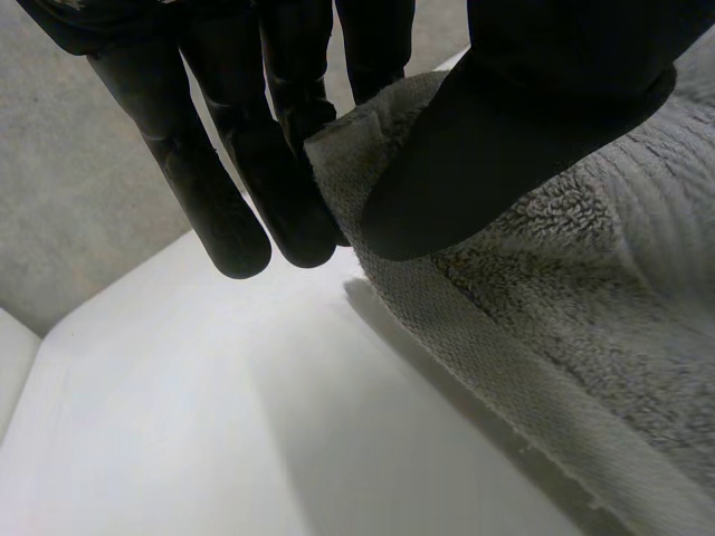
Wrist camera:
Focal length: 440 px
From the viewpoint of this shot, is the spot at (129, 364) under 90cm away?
Yes.
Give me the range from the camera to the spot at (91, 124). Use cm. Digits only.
52
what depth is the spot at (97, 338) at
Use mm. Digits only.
485
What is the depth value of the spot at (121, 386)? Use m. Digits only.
0.39
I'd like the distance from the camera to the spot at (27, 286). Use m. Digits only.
0.56
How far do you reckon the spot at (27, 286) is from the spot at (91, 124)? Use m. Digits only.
0.22
